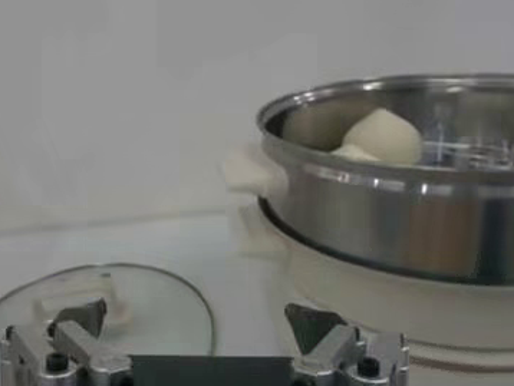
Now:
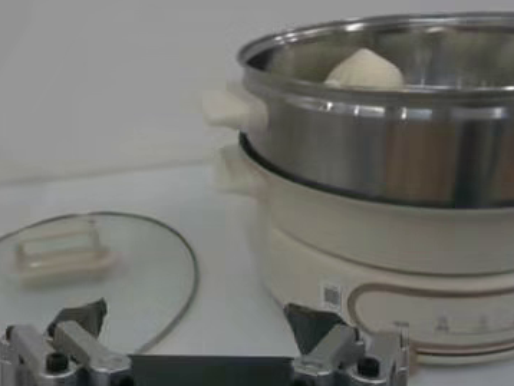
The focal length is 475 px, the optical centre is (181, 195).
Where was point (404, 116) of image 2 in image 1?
[424, 192]
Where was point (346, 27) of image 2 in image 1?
[364, 86]
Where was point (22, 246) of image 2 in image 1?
[40, 301]
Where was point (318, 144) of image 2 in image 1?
[338, 214]
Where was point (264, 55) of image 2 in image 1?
[283, 114]
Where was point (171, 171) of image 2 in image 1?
[188, 221]
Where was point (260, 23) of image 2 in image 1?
[281, 80]
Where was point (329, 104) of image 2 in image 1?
[349, 175]
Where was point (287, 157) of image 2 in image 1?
[307, 224]
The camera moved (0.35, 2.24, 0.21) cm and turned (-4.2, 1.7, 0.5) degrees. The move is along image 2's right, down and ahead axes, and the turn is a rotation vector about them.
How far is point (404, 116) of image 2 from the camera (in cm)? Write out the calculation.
In image 1: (424, 192)
Lens distortion: small
With the camera's turn undone = (424, 192) rotated by (4.2, -1.7, -0.5) degrees = (407, 155)
Parallax in y = 155 - 116 = 39 px
Pixels from centre = 155 - 195 = -40 px
Depth = (focal length × move down - pixels from centre × move ahead) / parallax = (475 × 2.24 - (-40) × 0.21) / 39 = (1064 - (-8.4)) / 39 = 1072.4 / 39 = 27.5 cm
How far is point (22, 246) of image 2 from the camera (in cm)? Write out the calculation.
In image 1: (40, 301)
Lens distortion: small
With the camera's turn undone = (40, 301) rotated by (4.2, -1.7, -0.5) degrees = (27, 267)
Parallax in y = 267 - 246 = 21 px
Pixels from centre = 267 - 195 = 72 px
Depth = (focal length × move down - pixels from centre × move ahead) / parallax = (475 × 2.24 - 72 × 0.21) / 21 = (1064 - 15.12) / 21 = 1048.88 / 21 = 49.9 cm
